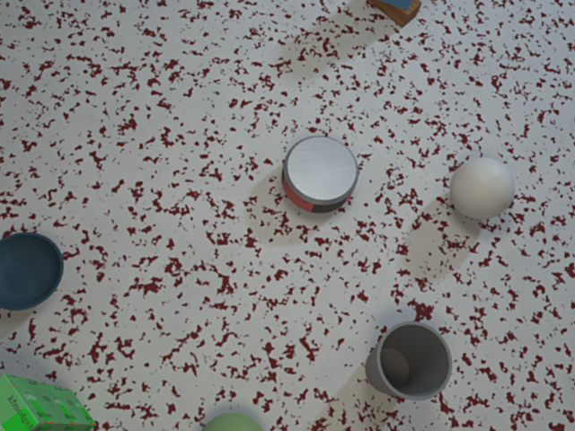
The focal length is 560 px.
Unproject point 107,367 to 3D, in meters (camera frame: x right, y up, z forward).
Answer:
(-0.178, -0.151, 0.555)

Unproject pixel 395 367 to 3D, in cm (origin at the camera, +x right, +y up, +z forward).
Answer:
(11.3, -15.9, 58.1)

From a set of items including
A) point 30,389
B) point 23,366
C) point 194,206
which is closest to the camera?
point 30,389

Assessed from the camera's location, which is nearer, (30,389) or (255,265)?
(30,389)

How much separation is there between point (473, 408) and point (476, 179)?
0.24 meters

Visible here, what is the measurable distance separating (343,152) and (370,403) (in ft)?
0.89

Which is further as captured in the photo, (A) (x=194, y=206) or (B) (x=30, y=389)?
(A) (x=194, y=206)

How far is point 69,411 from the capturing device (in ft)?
1.55

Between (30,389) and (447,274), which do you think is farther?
(447,274)

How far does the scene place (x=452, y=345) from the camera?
599 mm

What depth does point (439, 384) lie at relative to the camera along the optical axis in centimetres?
50.0

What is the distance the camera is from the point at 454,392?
58.2 cm

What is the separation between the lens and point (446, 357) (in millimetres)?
507

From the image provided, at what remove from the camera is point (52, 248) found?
0.58 meters

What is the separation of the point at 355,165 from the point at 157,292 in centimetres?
25.5

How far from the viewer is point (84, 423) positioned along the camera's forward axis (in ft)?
1.61

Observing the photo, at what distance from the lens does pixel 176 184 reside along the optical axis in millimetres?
632

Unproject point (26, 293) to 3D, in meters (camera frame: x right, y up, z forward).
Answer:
(-0.264, -0.079, 0.569)

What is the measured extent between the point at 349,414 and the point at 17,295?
1.166 ft

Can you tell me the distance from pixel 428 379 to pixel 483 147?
1.017ft

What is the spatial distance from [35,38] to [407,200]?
1.605ft

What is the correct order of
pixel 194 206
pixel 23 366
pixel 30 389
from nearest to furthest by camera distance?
pixel 30 389
pixel 23 366
pixel 194 206

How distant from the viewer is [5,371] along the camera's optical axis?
1.787 ft
